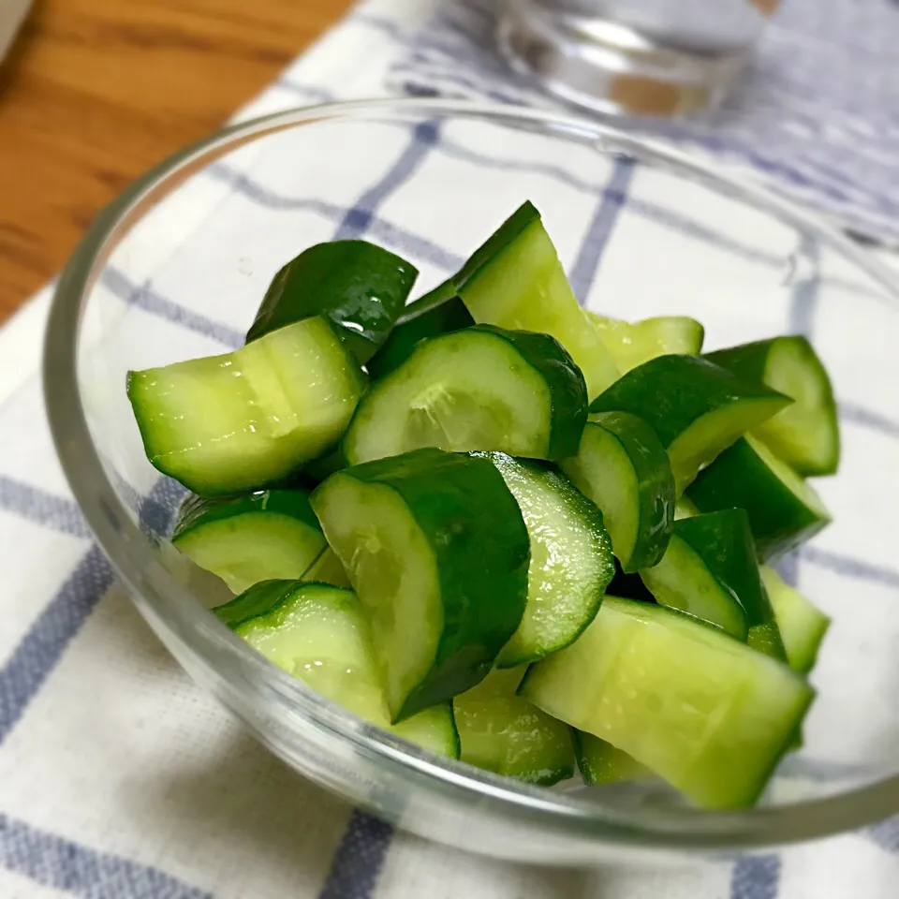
| depth reading for the surface at 740,406 | 8 inches |
| depth to the chunk of cucumber at 676,700 | 7 inches |
| Distance (the surface at 895,625, the chunk of cucumber at 676,700) | 2 inches |
| the surface at 895,625 observed depth | 8 inches |
| the surface at 217,523 range from camera | 7 inches |
| depth to the surface at 361,424 | 7 inches |
